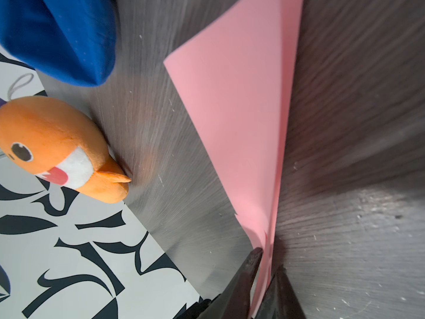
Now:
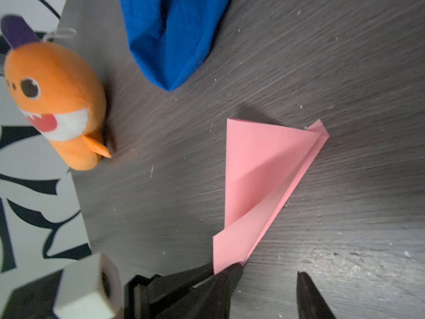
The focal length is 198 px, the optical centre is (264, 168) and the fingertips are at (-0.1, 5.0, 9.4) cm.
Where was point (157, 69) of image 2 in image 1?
[70, 65]
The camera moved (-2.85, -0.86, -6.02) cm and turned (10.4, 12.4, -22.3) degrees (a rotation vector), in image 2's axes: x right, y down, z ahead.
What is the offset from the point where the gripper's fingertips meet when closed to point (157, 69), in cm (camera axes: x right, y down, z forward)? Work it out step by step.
Same point in image 1: (70, 65)
Lens distortion: small
Corrected for the turn = (70, 65) rotated by (-10.4, -12.4, 22.3) degrees = (57, 9)
Disparity in x = 57 - 157 = -100 px
Pixels from centre = 57 - 264 = -207 px
Depth = (focal length × move right - pixels from centre × move ahead) / disparity = (198 × (-2.85) - (-207) × (-6.02)) / (-100) = (-564.3 - 1246.14) / (-100) = -1810.44 / (-100) = 18.1 cm
Right of the camera ≈ -9.8 cm
Down from the camera ≈ -8.5 cm
From the fingertips = (right, down, depth) - fingertips = (-9.8, -8.5, 18.1) - (-0.1, 5.0, 9.4) = (-9.7, -13.5, 8.7) cm
Would closing now pinch that exact spot? no
